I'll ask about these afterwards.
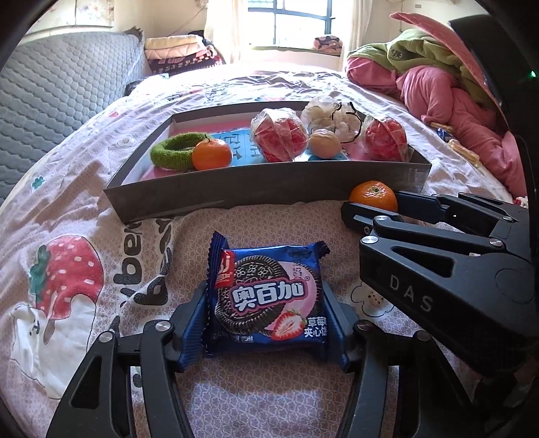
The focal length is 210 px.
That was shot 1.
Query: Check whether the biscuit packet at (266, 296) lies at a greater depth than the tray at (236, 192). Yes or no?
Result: No
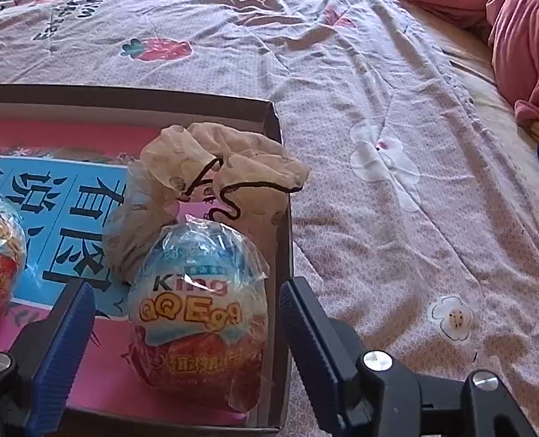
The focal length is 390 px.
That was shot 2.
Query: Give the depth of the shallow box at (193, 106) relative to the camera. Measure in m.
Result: 0.275m
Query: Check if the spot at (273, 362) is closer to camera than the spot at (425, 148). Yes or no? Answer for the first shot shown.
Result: Yes
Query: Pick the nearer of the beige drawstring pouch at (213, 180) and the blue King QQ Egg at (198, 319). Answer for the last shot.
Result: The blue King QQ Egg
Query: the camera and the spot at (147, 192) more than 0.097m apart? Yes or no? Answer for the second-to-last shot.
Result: Yes
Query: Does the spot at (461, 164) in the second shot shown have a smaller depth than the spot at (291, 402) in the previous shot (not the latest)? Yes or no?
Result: No
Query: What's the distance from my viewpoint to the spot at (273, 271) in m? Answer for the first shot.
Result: 0.099m
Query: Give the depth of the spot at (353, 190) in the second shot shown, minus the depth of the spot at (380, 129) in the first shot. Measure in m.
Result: 0.107m
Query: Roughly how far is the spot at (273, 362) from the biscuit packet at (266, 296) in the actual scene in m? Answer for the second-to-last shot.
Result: 0.034m
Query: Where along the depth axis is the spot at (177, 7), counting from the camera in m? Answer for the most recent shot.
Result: 0.456m
